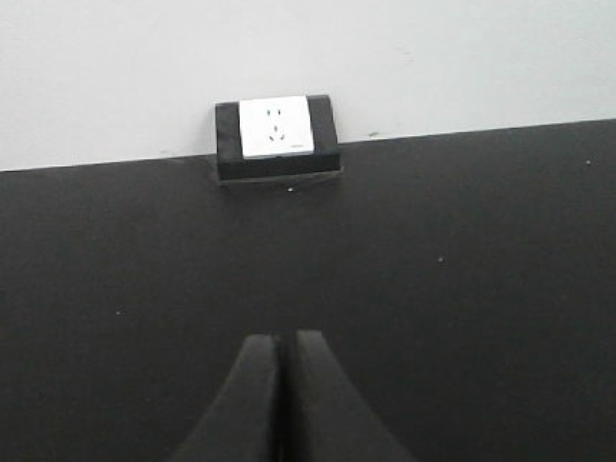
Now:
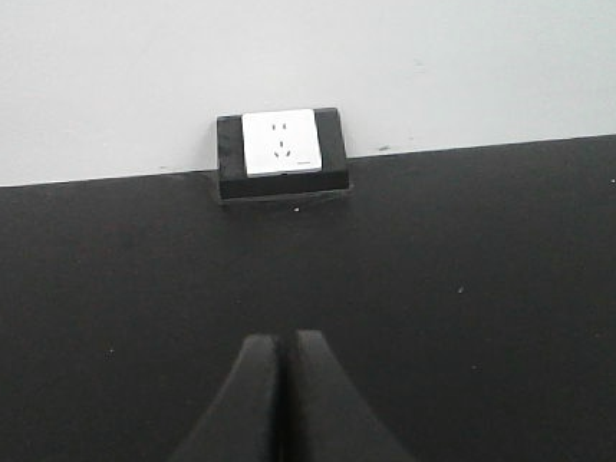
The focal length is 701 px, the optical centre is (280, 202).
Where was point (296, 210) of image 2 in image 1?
[290, 190]
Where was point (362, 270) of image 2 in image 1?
[350, 244]
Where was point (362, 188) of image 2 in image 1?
[353, 171]
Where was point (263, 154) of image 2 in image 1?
[258, 138]
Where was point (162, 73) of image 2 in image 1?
[163, 62]
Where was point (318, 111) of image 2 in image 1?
[310, 98]
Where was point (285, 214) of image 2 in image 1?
[279, 194]
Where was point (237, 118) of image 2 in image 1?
[234, 104]
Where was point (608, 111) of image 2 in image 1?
[587, 98]
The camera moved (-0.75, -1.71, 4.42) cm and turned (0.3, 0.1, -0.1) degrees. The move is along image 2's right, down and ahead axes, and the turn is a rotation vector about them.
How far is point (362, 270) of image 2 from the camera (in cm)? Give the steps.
Same point in image 1: (350, 244)
Lens distortion: small
Without the rotation = (350, 244) rotated by (-0.3, -0.1, 0.1) degrees = (349, 248)
Shift in y = 248 − 270 = -22 px
Pixels from centre = 248 − 202 = 46 px
Depth = (focal length × move down − pixels from centre × move ahead) / shift = (701 × (-1.71) − 46 × 4.42) / (-22) = (-1198.71 − 203.32) / (-22) = -1402.03 / (-22) = 63.7 cm
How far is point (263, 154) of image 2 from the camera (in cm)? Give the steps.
Same point in image 1: (258, 138)
Lens distortion: small
Without the rotation = (258, 138) rotated by (-0.3, -0.1, 0.1) degrees = (257, 142)
Shift in y = 142 − 154 = -12 px
Pixels from centre = 142 − 202 = -60 px
Depth = (focal length × move down − pixels from centre × move ahead) / shift = (701 × (-1.71) − (-60) × 4.42) / (-12) = (-1198.71 − (-265.2)) / (-12) = -933.51 / (-12) = 77.8 cm
